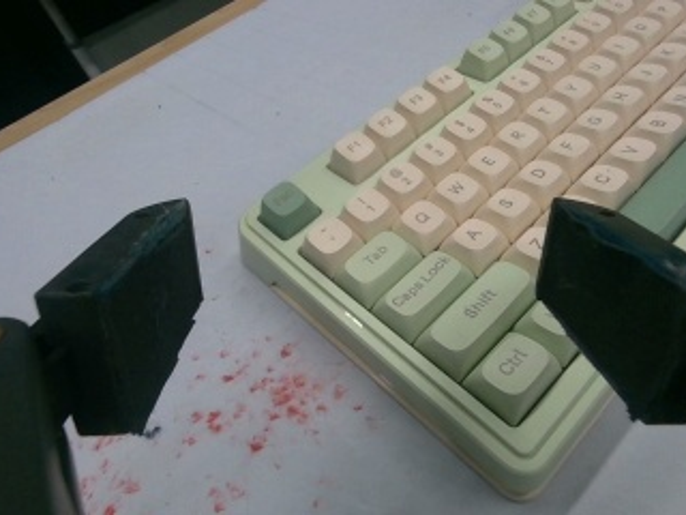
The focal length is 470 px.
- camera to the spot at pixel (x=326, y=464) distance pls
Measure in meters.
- 0.150 metres
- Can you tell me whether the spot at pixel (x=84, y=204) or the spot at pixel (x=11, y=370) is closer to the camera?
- the spot at pixel (x=11, y=370)
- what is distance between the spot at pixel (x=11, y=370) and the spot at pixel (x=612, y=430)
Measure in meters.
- 0.150 metres
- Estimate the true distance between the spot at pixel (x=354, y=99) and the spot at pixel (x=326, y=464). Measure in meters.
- 0.215 metres
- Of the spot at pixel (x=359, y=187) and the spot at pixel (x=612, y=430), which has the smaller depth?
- the spot at pixel (x=612, y=430)
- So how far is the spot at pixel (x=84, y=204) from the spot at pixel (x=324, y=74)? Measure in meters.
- 0.175 metres
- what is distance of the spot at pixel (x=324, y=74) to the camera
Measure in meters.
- 0.318 metres
